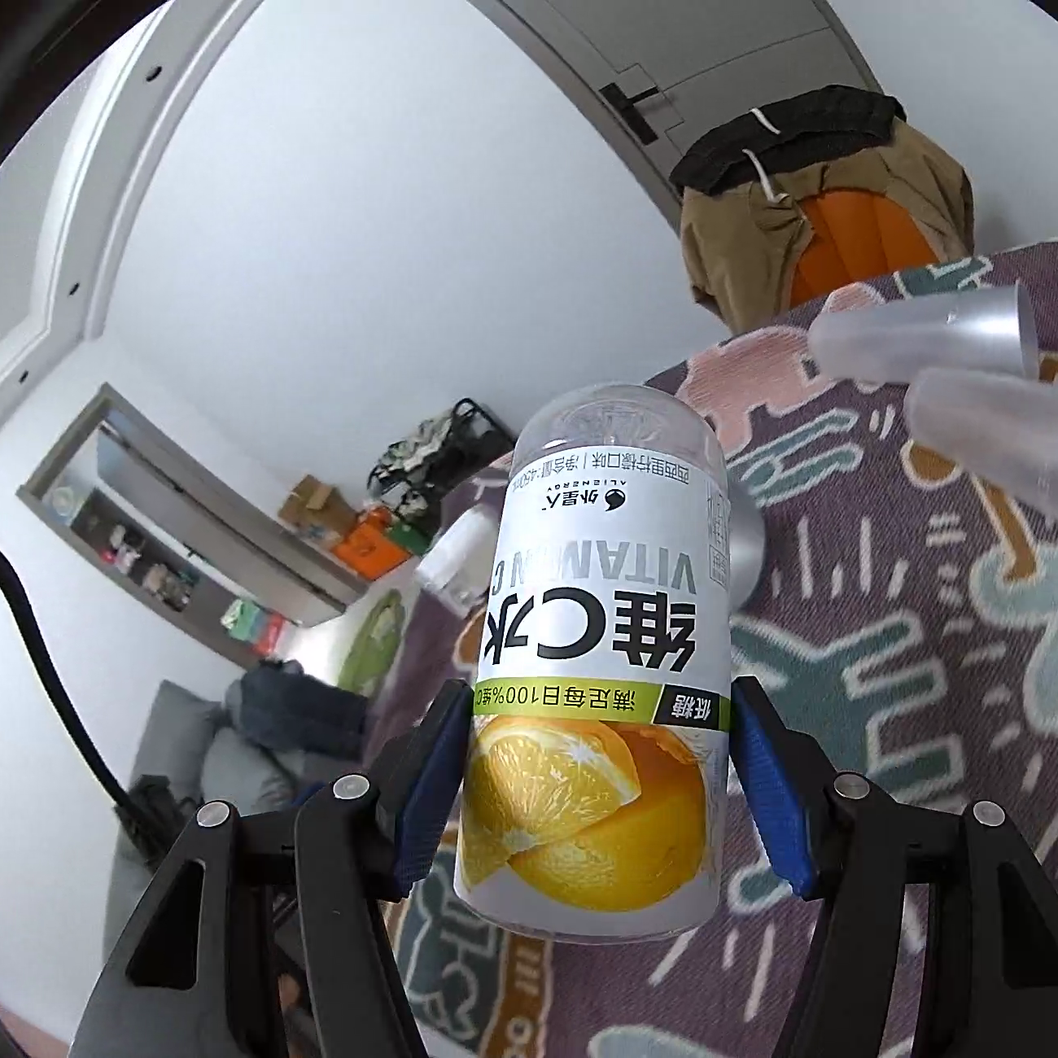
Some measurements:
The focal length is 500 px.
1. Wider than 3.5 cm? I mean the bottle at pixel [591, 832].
yes
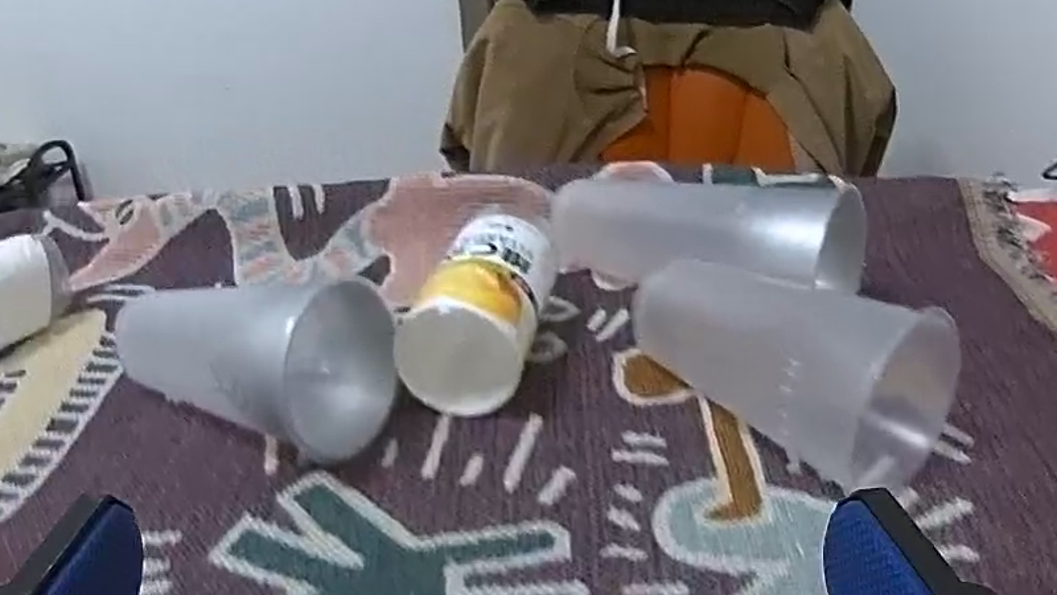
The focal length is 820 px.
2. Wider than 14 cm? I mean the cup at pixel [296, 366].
no
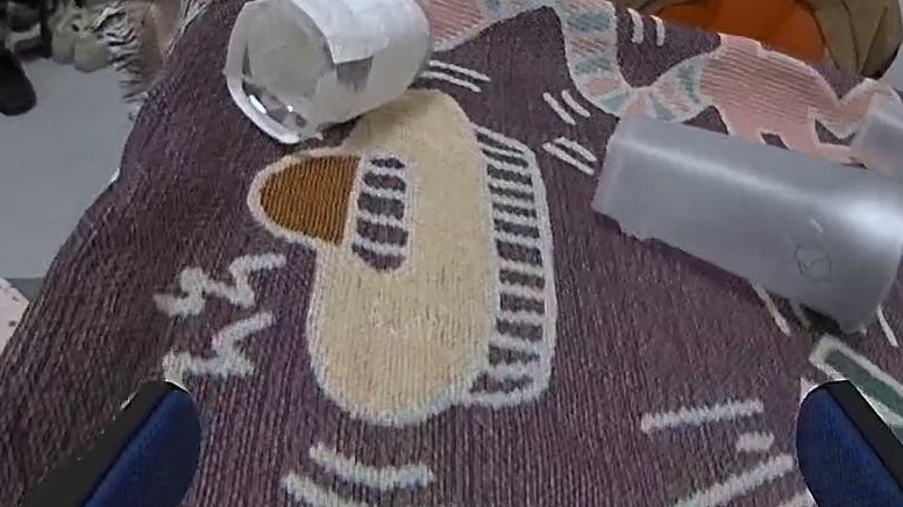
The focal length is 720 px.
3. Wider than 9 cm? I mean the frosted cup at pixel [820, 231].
no
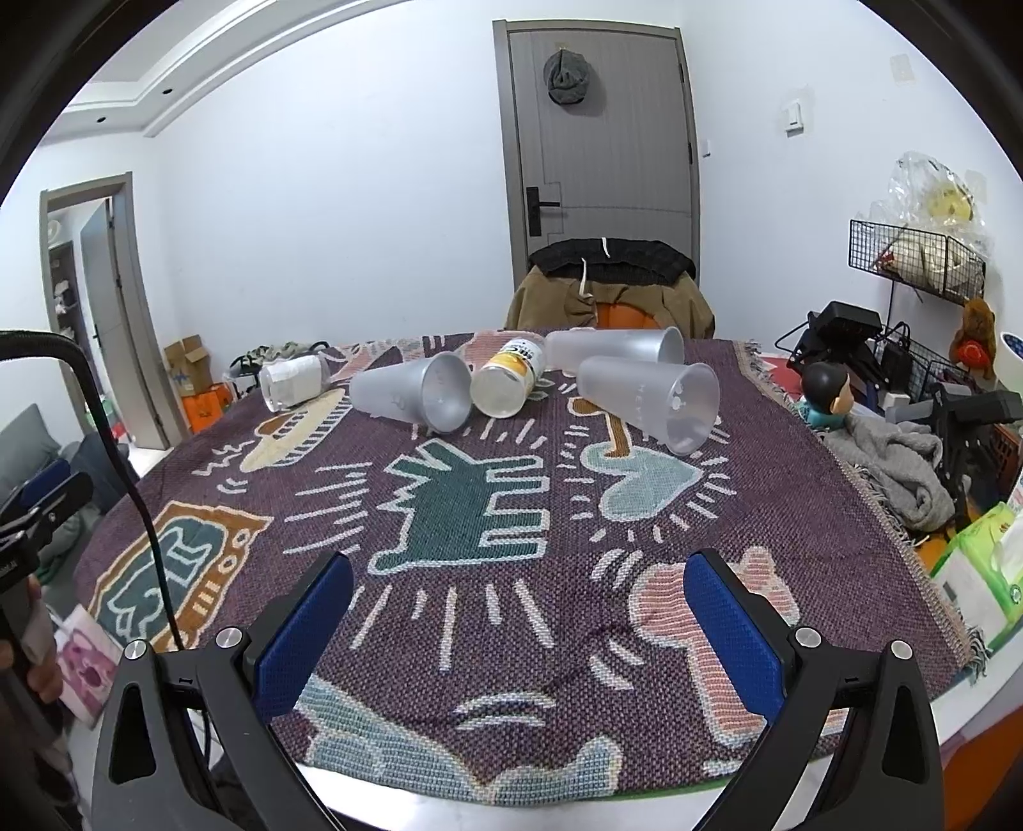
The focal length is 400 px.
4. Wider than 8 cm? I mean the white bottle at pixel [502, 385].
no
